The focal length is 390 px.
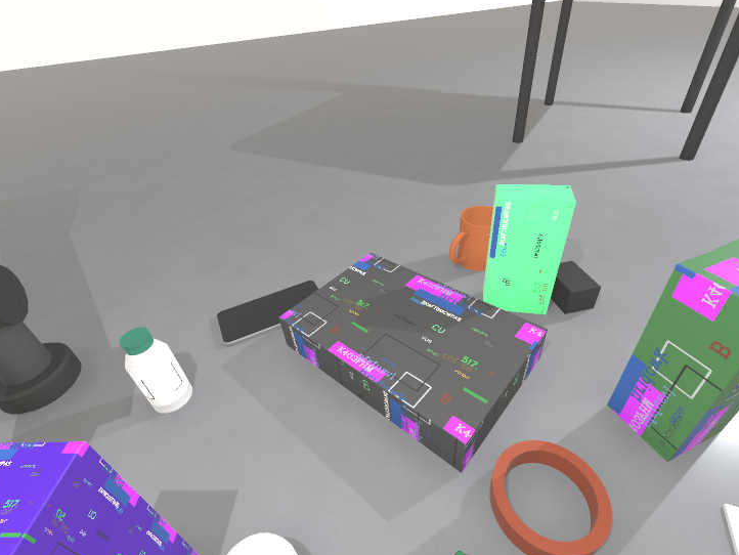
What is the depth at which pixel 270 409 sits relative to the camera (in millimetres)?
460

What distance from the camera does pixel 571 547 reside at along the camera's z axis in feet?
1.013

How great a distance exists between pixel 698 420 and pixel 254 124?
58.17 inches

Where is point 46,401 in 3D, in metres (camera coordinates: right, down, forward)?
(-0.406, 0.156, 0.486)

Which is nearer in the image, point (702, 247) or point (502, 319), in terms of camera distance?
point (502, 319)

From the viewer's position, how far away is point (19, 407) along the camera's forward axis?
473mm

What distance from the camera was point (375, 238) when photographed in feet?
2.431

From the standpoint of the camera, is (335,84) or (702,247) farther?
(335,84)

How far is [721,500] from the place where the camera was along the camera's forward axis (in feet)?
1.139

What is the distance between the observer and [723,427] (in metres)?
0.387

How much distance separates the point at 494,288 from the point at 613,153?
68.1 cm

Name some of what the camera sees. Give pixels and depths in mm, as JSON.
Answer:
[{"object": "bottle", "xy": [155, 371], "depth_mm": 428}, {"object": "box", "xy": [702, 348], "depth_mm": 312}]

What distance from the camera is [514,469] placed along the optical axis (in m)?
0.383

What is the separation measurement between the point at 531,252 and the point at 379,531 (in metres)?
0.354

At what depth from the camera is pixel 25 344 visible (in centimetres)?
46.9

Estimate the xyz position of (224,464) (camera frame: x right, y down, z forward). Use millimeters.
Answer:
(-154, 198, 411)

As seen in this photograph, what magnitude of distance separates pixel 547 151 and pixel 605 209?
0.317 meters

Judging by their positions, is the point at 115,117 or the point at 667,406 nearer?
the point at 667,406
